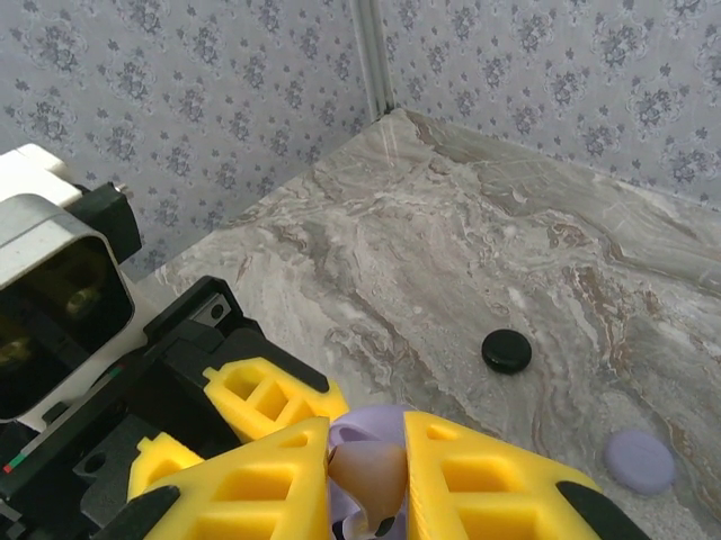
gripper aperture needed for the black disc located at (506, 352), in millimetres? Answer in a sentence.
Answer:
Edge to edge, the black disc located at (506, 352) spans 49 mm.
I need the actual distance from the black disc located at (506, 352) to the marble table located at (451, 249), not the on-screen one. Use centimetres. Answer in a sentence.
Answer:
The real-world distance between the black disc located at (506, 352) and the marble table located at (451, 249) is approximately 17.7 cm.
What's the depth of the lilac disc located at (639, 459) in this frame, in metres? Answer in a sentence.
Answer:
The lilac disc located at (639, 459) lies at roughly 0.355 m from the camera.
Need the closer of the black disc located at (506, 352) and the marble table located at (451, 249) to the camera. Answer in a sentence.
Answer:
Between the black disc located at (506, 352) and the marble table located at (451, 249), the one that comes first in depth is the black disc.
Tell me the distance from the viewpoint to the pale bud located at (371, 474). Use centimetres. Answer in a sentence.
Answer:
The pale bud located at (371, 474) has a depth from the camera of 8.3 cm.
